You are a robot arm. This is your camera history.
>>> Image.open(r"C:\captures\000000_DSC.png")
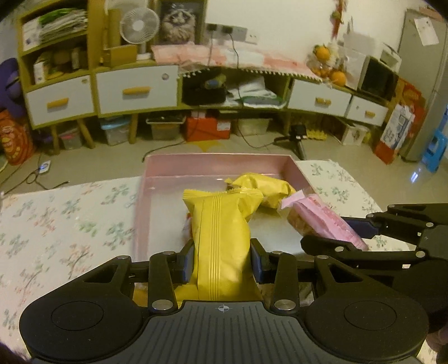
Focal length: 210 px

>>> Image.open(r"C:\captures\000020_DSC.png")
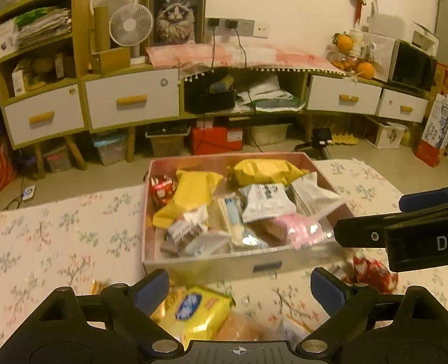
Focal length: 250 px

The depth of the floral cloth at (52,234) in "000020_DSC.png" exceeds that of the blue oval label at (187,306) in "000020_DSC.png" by 100 mm.
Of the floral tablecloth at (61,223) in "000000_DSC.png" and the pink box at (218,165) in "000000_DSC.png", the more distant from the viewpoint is the pink box.
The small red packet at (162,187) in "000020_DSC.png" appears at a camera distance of 339 mm.
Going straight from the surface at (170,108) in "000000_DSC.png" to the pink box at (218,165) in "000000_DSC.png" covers 676 mm.
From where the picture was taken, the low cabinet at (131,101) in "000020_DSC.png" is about 912 mm away.
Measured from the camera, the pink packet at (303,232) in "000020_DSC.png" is 255 mm away.
